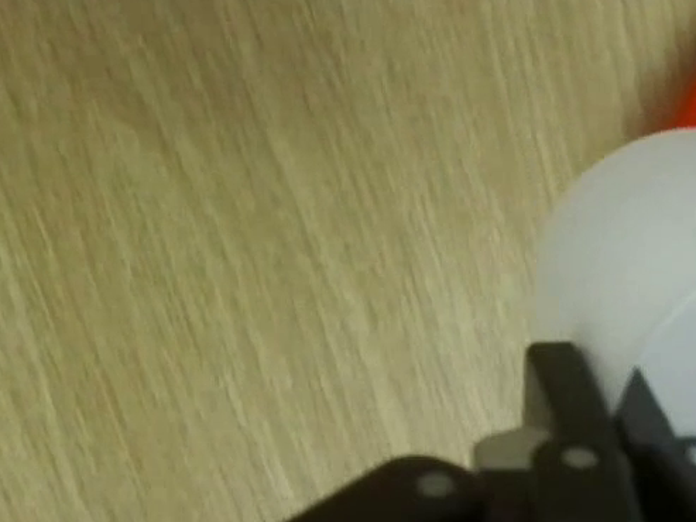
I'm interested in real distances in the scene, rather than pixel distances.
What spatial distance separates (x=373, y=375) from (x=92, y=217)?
0.084 metres

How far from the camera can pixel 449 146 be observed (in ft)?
0.907

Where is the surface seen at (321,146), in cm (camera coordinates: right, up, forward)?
(-0.7, 2.9, 26.7)

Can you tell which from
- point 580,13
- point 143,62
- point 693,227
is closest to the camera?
point 693,227

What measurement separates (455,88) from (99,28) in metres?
0.091

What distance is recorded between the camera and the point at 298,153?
0.265 meters

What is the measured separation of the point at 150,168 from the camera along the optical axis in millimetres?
256

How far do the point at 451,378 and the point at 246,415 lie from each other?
0.189 feet

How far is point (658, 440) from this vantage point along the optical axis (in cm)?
13.2

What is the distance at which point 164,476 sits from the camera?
26.9 centimetres

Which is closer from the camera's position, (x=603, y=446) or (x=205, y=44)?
(x=603, y=446)

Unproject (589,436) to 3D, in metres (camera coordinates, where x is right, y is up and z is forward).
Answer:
(0.031, -0.023, 0.131)

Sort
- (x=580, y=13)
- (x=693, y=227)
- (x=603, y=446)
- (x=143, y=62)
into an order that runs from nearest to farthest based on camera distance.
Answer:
(x=603, y=446) → (x=693, y=227) → (x=143, y=62) → (x=580, y=13)

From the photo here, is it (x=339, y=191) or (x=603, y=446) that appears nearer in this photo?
(x=603, y=446)

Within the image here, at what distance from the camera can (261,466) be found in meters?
0.275

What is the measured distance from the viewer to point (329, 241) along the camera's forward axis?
0.890ft

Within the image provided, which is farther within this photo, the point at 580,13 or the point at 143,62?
the point at 580,13

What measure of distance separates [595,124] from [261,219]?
97 millimetres

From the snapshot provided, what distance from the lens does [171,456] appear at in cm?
26.9

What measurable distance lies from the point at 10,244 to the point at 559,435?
6.32 inches

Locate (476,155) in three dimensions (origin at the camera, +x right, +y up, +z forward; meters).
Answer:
(0.035, 0.028, 0.279)

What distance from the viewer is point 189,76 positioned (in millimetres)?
256

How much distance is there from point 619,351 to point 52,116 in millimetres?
153
